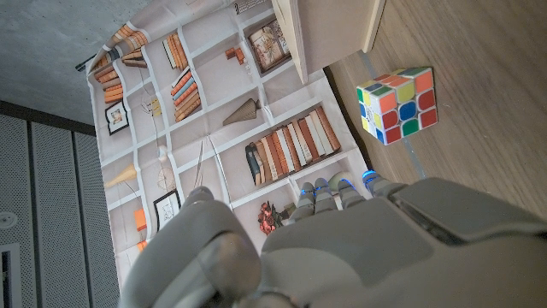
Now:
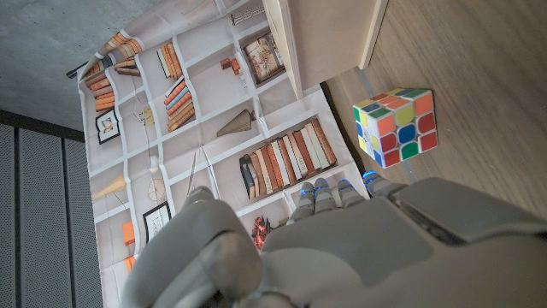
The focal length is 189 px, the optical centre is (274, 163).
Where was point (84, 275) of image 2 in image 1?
[97, 262]
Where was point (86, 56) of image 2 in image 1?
[93, 49]
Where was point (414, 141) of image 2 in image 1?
[415, 118]
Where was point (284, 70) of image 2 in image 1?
[289, 58]
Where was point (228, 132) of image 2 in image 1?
[234, 121]
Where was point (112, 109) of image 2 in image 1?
[121, 100]
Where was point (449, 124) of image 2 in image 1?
[447, 100]
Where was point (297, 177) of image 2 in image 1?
[302, 164]
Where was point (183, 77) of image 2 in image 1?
[189, 67]
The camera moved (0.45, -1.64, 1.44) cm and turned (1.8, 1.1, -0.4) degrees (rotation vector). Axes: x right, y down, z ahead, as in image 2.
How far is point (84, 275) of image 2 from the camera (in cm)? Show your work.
Match in image 1: (97, 262)
Lens distortion: small, but non-square pixels can throw off triangulation
Estimated depth ≈ 109.8 cm
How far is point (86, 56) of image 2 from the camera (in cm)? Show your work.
Match in image 1: (93, 49)
Lens distortion: small, but non-square pixels can throw off triangulation
Estimated depth ≈ 91.4 cm
